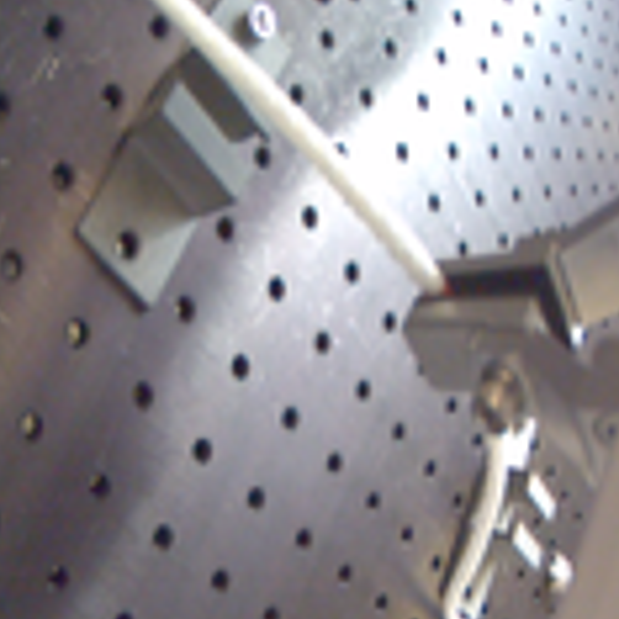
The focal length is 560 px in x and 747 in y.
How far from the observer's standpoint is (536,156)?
0.967 feet

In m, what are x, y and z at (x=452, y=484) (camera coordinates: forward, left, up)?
(0.246, -0.066, -0.060)

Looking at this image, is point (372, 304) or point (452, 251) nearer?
point (372, 304)

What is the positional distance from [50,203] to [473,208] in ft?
0.620

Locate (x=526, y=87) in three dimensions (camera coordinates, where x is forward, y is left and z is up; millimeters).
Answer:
(291, -123, 95)

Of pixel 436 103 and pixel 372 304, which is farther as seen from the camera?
pixel 436 103

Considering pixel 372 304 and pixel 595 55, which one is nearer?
pixel 372 304

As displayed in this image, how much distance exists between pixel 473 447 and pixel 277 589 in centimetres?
11.5

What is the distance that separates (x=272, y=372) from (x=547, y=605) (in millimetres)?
233

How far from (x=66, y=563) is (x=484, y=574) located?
0.646 feet

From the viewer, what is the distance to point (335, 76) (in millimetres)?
207

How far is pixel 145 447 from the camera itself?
0.161 metres

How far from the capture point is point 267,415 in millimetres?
187

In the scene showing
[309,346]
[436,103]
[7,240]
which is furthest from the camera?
[436,103]

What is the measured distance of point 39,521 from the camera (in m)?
0.141

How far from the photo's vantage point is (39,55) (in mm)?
142

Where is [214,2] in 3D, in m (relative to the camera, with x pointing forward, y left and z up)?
(0.175, 0.032, 0.078)

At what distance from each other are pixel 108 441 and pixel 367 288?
4.24 inches

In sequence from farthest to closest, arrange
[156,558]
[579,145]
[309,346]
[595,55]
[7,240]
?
[595,55], [579,145], [309,346], [156,558], [7,240]

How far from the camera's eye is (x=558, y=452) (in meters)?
0.308

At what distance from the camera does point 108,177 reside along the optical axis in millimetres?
152

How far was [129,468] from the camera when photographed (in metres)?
0.158

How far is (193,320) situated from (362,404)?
0.074 metres
